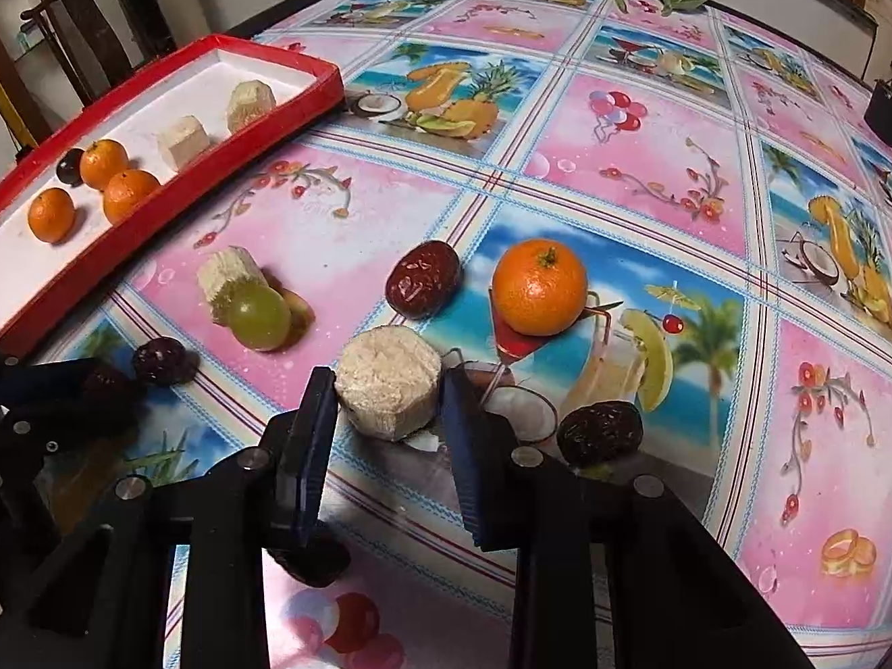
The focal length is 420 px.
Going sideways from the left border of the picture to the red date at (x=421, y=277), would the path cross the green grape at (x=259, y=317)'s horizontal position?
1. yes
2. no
1
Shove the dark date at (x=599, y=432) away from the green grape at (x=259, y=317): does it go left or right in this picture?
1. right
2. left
1
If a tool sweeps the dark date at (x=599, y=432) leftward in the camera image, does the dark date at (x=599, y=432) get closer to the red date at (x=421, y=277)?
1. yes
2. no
1
